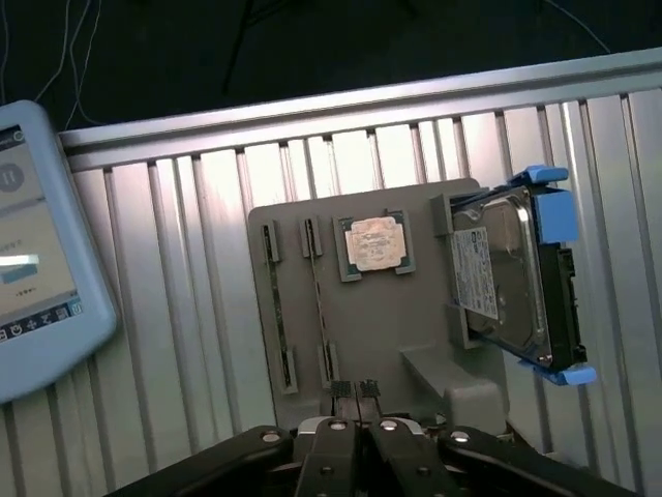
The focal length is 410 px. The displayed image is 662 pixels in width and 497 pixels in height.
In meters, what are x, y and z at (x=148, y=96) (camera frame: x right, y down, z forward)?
(-0.526, -0.454, 1.172)

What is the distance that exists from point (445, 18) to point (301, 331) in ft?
3.919

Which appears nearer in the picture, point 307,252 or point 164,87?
point 307,252

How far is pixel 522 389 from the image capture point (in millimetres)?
370

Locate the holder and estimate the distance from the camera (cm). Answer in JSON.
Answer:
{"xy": [414, 321], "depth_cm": 35.9}

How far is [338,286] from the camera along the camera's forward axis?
14.07 inches

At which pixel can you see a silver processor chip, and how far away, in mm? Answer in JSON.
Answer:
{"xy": [374, 245], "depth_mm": 346}

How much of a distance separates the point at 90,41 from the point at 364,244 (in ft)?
4.189

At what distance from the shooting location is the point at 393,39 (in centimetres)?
118.5

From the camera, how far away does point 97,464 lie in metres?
0.360

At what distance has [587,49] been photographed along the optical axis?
122.0 centimetres

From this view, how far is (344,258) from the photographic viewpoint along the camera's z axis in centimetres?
34.8

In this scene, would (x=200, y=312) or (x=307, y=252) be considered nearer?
(x=307, y=252)

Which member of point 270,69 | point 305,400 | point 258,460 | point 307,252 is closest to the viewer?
point 258,460

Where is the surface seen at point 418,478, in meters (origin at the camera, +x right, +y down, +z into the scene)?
(0.017, 0.044, 0.078)

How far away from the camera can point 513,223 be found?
22.8cm

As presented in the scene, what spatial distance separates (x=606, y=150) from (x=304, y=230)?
0.290 metres

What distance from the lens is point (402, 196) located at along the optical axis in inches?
14.21

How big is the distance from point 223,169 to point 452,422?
0.274 metres

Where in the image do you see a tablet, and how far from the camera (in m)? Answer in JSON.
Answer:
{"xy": [32, 249], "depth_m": 0.329}
